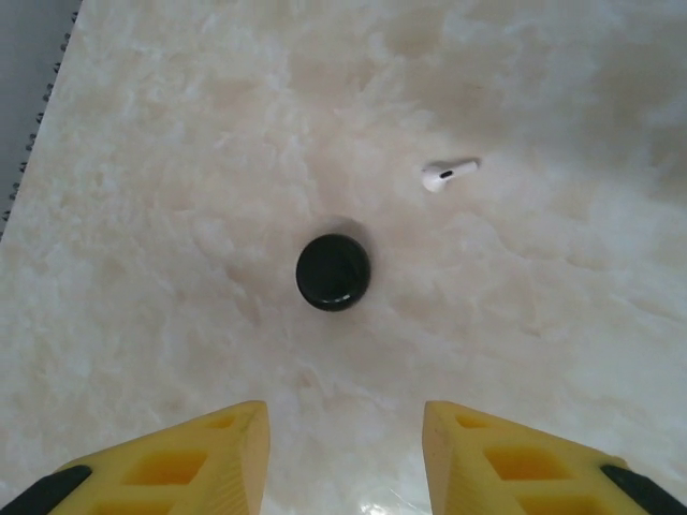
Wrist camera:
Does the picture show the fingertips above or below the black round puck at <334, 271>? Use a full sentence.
The fingertips appear below the black round puck at <334, 271> in the picture.
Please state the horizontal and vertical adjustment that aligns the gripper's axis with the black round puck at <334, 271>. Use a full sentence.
To center the black round puck at <334, 271> on the tool axis, the gripper moves 0.2 inches left and 1.8 inches down.
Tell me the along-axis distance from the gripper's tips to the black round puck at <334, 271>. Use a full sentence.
For the fingertips to be even with the black round puck at <334, 271>, the arm must advance 6.4 inches.
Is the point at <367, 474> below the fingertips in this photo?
Yes.
